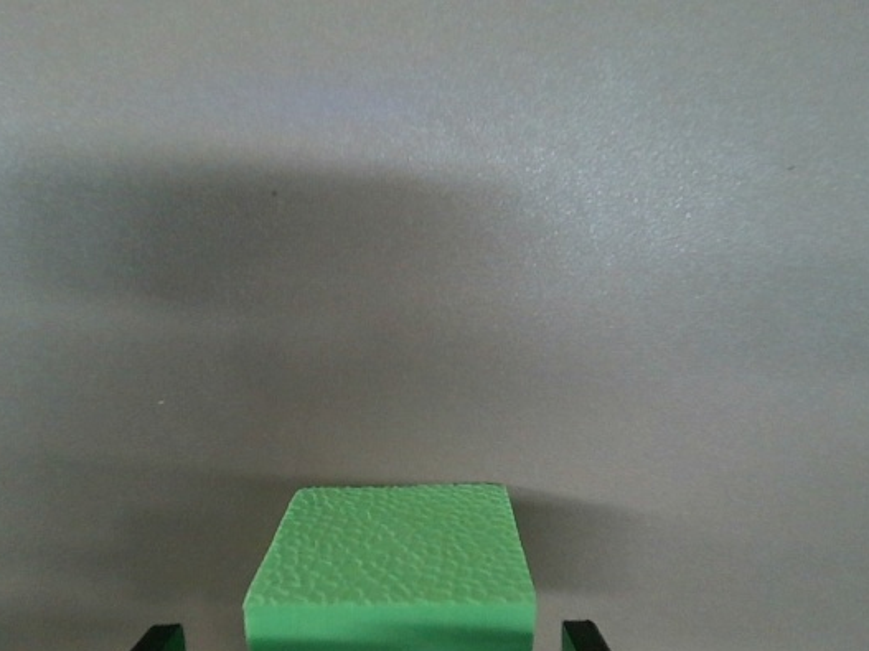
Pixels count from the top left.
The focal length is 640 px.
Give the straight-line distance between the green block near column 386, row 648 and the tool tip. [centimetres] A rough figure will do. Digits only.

3

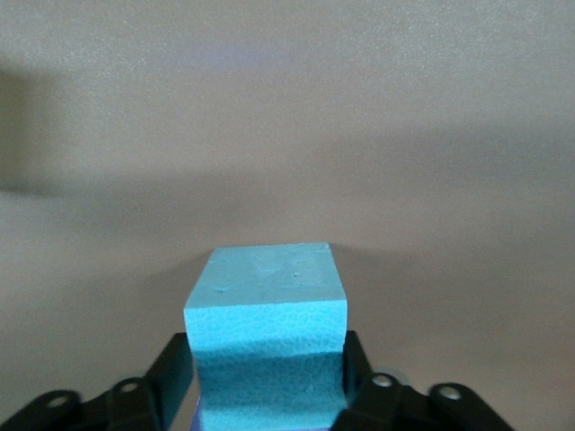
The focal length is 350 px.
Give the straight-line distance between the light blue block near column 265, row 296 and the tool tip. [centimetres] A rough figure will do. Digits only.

4

